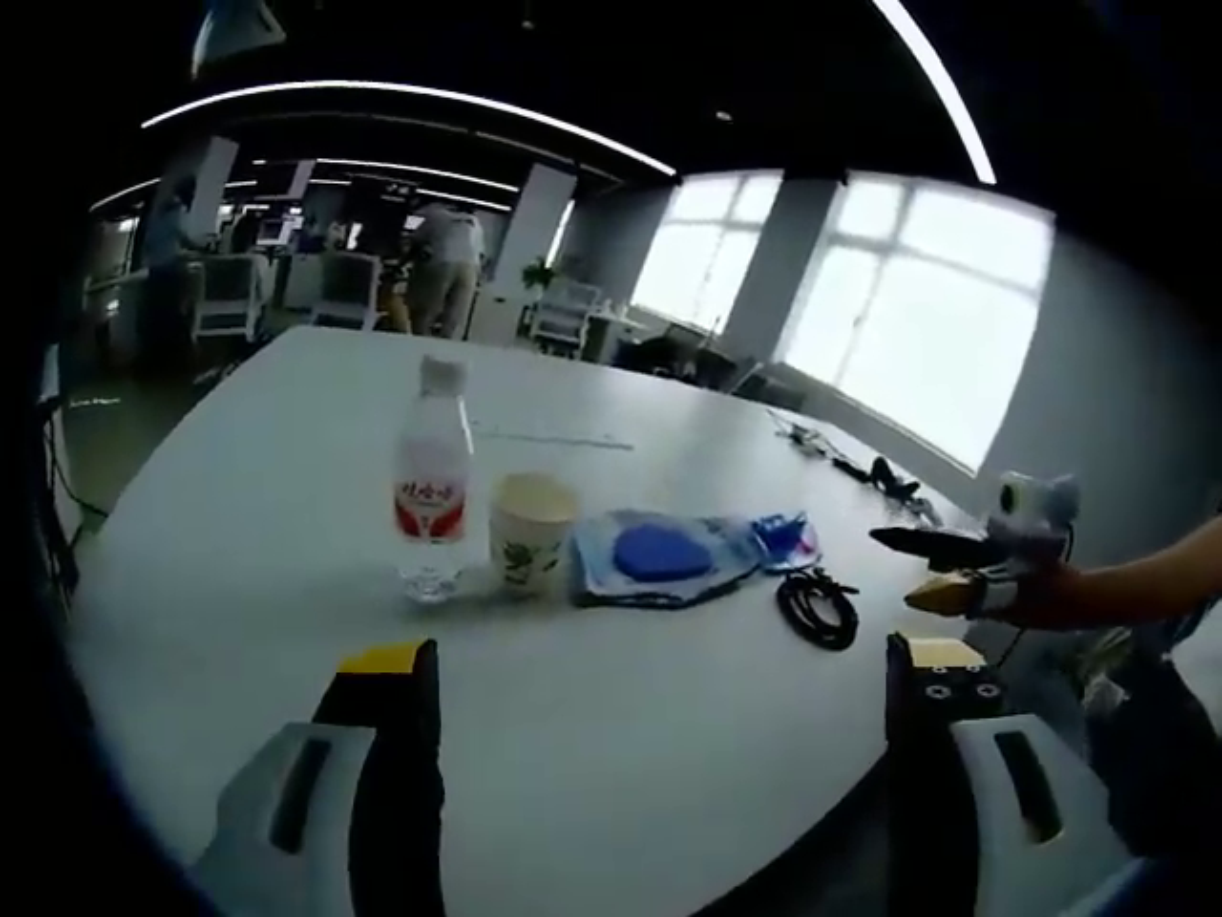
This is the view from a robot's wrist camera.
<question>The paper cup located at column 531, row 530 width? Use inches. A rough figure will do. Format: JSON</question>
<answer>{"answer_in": 2}</answer>
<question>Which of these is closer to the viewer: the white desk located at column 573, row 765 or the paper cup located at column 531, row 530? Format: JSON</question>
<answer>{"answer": "white desk"}</answer>
